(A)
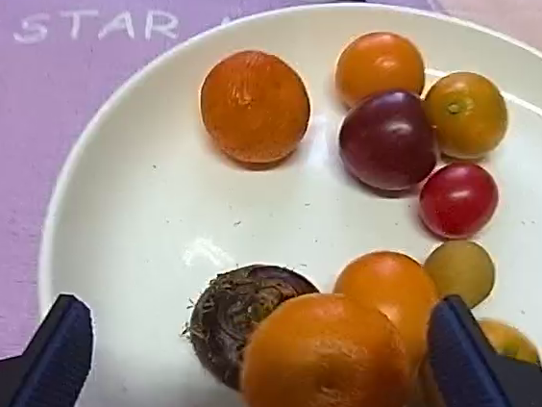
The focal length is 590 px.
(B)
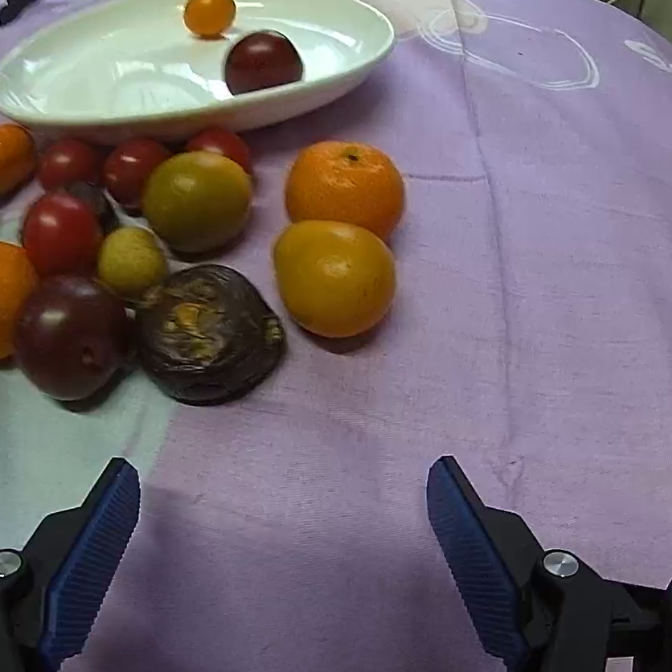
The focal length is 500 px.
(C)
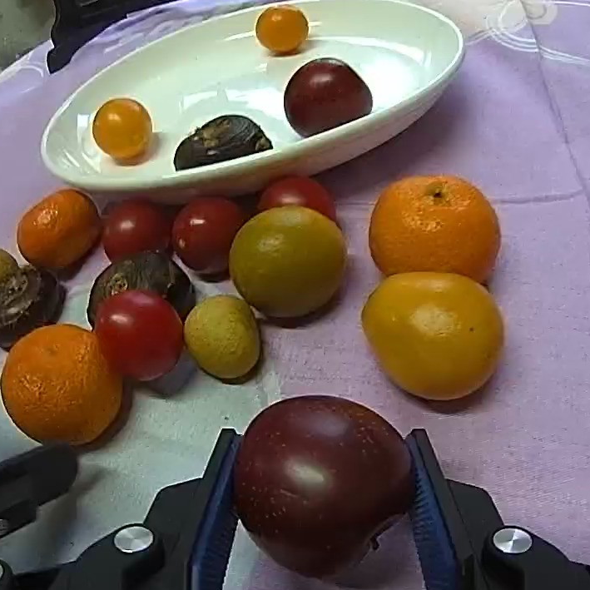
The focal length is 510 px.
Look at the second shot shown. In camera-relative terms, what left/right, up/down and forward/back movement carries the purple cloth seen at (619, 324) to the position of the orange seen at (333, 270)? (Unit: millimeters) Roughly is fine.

left: 115 / up: 15 / back: 16

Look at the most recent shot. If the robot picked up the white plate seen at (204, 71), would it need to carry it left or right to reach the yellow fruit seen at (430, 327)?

right

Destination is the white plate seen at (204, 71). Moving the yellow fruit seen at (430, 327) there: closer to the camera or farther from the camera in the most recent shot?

farther

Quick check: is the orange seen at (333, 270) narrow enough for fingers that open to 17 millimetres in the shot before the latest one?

No

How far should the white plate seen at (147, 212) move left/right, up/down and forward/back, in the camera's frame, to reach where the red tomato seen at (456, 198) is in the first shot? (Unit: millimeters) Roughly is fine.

right: 114 / up: 5 / back: 12

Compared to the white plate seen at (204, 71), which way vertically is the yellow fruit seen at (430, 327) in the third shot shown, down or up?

down

